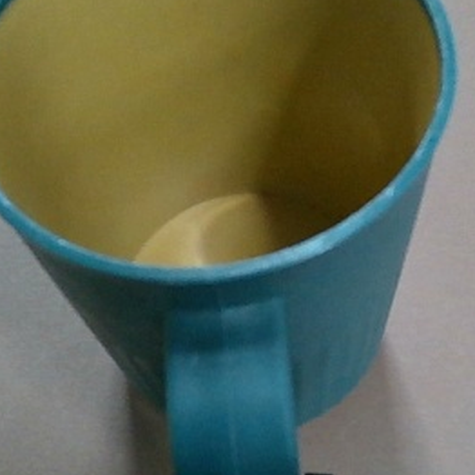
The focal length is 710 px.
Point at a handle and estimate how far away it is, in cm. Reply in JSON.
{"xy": [231, 405], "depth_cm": 9.7}
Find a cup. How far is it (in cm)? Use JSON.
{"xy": [202, 91], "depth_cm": 15.3}
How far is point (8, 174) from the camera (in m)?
0.114
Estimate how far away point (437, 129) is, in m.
0.102
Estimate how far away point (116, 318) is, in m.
0.105
